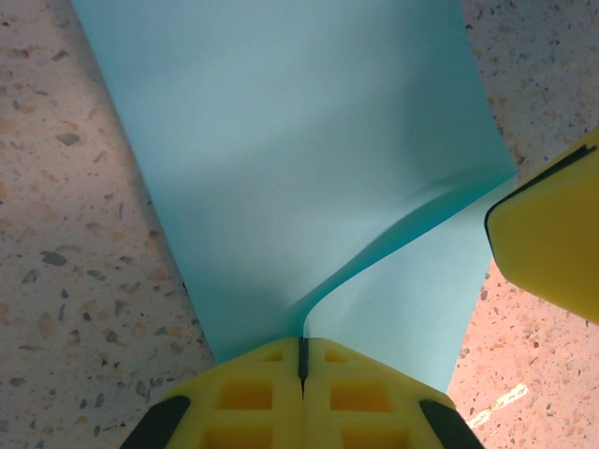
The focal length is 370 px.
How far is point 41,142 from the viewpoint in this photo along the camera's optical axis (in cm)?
7.8

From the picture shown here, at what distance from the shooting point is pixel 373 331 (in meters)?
0.100

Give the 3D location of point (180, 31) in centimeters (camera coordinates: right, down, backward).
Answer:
(-2.7, -4.4, -8.3)

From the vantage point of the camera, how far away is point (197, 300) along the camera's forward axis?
0.288 ft

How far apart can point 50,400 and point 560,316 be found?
14.7 cm

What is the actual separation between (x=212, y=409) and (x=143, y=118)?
63mm

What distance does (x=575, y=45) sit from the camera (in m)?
0.114

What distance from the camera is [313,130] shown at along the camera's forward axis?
9.3cm

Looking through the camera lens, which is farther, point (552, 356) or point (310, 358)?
point (552, 356)

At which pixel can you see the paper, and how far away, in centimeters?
(282, 140), 9.1 centimeters

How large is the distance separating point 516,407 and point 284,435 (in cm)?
9.9

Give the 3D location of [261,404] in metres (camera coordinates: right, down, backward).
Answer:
(-0.008, 0.036, -0.072)

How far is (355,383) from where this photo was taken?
0.230 ft

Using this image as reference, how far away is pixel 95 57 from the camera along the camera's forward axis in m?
0.080

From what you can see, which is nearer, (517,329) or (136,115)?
(136,115)

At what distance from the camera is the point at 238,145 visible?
88 mm

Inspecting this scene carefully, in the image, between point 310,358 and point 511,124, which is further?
point 511,124
